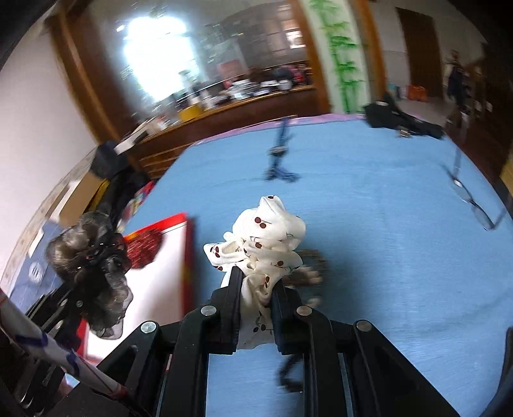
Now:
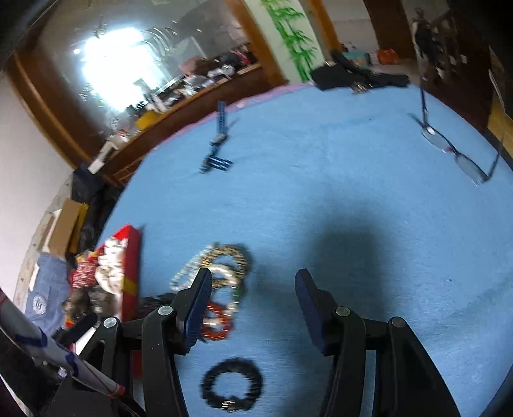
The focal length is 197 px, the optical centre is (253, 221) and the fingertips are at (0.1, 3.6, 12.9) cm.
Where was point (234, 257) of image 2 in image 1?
[316, 261]
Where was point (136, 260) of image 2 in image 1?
[190, 249]
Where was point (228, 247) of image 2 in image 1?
[309, 251]
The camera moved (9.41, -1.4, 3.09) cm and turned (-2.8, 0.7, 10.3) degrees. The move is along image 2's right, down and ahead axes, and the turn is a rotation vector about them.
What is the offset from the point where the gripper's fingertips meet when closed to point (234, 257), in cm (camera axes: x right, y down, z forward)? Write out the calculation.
Same point in image 1: (316, 261)
Lens distortion: small
Corrected for the turn = (316, 261) rotated by (2.8, -0.7, -10.3) degrees = (318, 239)
Parallax in x = 318 − 234 = 84 px
Pixels from centre = 318 − 253 = 65 px
Depth = (focal length × move right − pixels from centre × move ahead) / parallax = (197 × 9.41 − 65 × 3.09) / 84 = (1853.77 − 200.85) / 84 = 1652.92 / 84 = 19.7 cm
Right of the camera = (x − centre x) × depth / focal length = (234 − 253) × 19.7 / 197 = -1.9 cm
Down from the camera = (y − centre y) × depth / focal length = (257 − 221) × 19.7 / 197 = 3.6 cm
From the fingertips = (right, down, depth) − fingertips = (-1.9, 3.6, 19.7) − (0.1, 3.6, 12.9) = (-2.0, 0.0, 6.8) cm
Between the fingers? no
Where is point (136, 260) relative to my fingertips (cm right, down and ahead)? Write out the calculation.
Same point in image 1: (190, 249)
Lens distortion: too large to triangulate
Depth ≈ 28.2 cm
Right of the camera ≈ -19.5 cm
Down from the camera ≈ 6.4 cm
From the fingertips = (right, down, depth) − fingertips = (-19.5, 6.4, 28.2) − (0.1, 3.6, 12.9) = (-19.6, 2.8, 15.3) cm
Between the fingers? no
